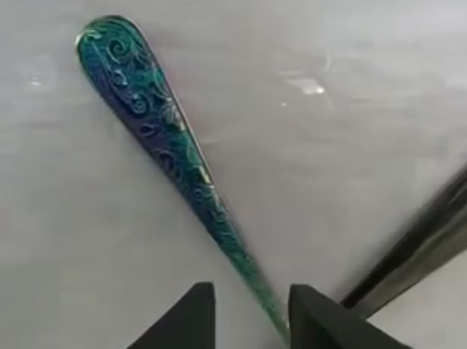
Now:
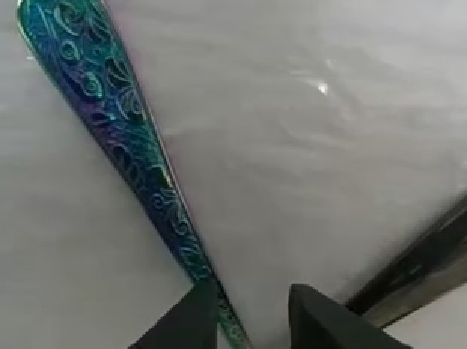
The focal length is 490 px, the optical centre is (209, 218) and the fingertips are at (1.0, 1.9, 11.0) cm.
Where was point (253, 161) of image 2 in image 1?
[280, 158]
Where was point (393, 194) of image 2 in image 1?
[398, 176]
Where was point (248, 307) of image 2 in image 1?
[281, 281]
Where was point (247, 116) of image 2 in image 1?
[271, 120]
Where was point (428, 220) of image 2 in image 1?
[432, 196]
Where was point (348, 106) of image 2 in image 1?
[356, 105]
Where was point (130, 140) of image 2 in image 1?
[173, 146]
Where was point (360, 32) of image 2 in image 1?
[359, 41]
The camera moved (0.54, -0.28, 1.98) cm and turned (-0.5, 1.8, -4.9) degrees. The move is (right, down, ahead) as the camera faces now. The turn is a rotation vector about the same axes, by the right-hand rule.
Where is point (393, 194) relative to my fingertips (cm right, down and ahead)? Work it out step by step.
Match in image 1: (398, 176)
Lens distortion: small
Corrected for the turn = (398, 176) rotated by (0.5, -1.8, 4.9) degrees = (384, 188)
Shift in x = 384 - 393 = -9 px, too small to triangulate
Estimated depth ≈ 10.7 cm
Right of the camera = (x - centre x) · depth / focal length = (393 - 209) · 10.7 / 490 = 4.0 cm
Down from the camera = (y - centre y) · depth / focal length = (194 - 218) · 10.7 / 490 = -0.5 cm
Offset = (right, down, depth) - fingertips = (4.0, -0.5, 10.7) - (1.0, 1.9, 11.0) = (3.0, -2.4, -0.3) cm
Between the fingers? no
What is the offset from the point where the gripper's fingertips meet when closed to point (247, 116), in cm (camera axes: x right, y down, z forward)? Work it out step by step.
Match in image 1: (271, 120)
Lens distortion: small
Corrected for the turn = (271, 120) rotated by (0.5, -1.8, 4.9) degrees = (264, 121)
Shift in x = 264 - 247 = 17 px
Pixels from centre = 264 - 209 = 55 px
Depth = (focal length · move right - pixels from centre · move ahead) / shift = (490 · 0.54 - 55 · 1.98) / 17 = (264.6 - 108.9) / 17 = 155.7 / 17 = 9.2 cm
Right of the camera = (x - centre x) · depth / focal length = (247 - 209) · 9.2 / 490 = 0.7 cm
Down from the camera = (y - centre y) · depth / focal length = (116 - 218) · 9.2 / 490 = -1.9 cm
Offset = (right, down, depth) - fingertips = (0.7, -1.9, 9.2) - (1.0, 1.9, 11.0) = (-0.3, -3.8, -1.8) cm
Between the fingers? no
